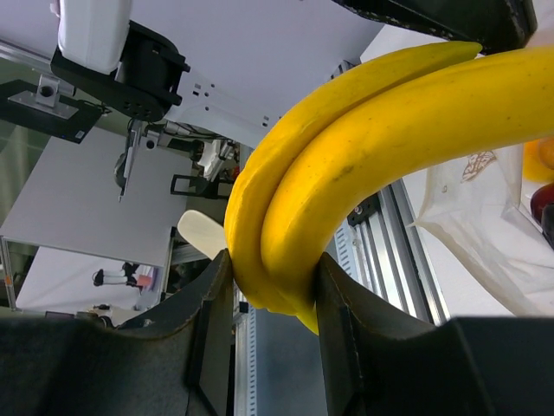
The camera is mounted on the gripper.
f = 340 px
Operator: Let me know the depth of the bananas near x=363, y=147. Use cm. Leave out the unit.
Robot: 10.3
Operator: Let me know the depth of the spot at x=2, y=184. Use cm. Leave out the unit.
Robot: 385.8
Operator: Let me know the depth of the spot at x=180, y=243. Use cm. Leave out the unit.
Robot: 250.3
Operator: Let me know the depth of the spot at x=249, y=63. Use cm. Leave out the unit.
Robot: 77.4
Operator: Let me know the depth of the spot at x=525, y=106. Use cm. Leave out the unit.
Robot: 9.4
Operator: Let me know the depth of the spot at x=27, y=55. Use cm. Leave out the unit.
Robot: 73.6
